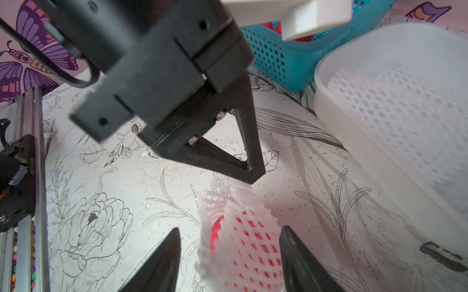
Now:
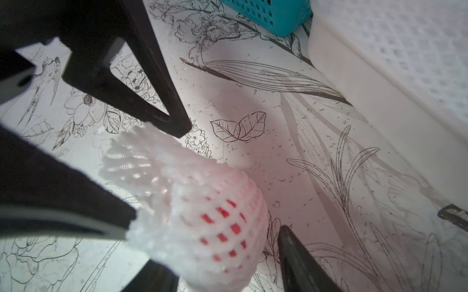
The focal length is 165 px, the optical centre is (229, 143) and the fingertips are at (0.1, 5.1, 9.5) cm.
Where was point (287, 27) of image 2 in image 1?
[298, 85]
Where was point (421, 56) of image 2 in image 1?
[393, 125]
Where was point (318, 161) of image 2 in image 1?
[321, 195]
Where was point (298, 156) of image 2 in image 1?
[305, 190]
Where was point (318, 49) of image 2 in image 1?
[321, 108]
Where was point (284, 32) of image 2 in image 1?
[295, 89]
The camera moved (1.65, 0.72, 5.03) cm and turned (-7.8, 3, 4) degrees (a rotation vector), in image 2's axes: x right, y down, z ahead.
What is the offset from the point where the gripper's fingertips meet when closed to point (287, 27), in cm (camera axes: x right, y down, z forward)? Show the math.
Same point in image 1: (298, 85)
Lens distortion: small
Corrected for the turn = (298, 85) rotated by (7.8, -3, -4) degrees = (287, 55)
Shift in y = 55 - 27 = 28 px
Pixels from centre = 55 - 143 = -88 px
Depth = (focal length * move down - pixels from centre * move ahead) / shift = (165 * 0.72 - (-88) * 5.03) / 28 = (118.8 - (-442.64)) / 28 = 561.44 / 28 = 20.1 cm
Right of the camera ≈ 7.1 cm
Down from the camera ≈ -13.2 cm
Offset = (right, down, depth) - fingertips = (7.1, -13.2, 20.1) - (0.1, 5.1, 9.5) = (7.0, -18.3, 10.6) cm
Between the fingers? no
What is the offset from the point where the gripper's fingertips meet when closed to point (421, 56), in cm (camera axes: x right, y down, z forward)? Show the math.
Same point in image 1: (393, 125)
Lens distortion: small
Corrected for the turn = (393, 125) rotated by (7.8, -3, -4) degrees = (379, 92)
Shift in x = 379 - 421 = -42 px
Pixels from centre = 379 - 229 = 150 px
Depth = (focal length * move right - pixels from centre * move ahead) / shift = (165 * 1.65 - 150 * 5.03) / (-42) = (272.25 - 754.5) / (-42) = -482.25 / (-42) = 11.5 cm
Right of the camera ≈ 13.4 cm
Down from the camera ≈ -5.7 cm
Offset = (right, down, depth) - fingertips = (13.4, -5.7, 11.5) - (0.1, 5.1, 9.5) = (13.3, -10.8, 2.0) cm
Between the fingers? no
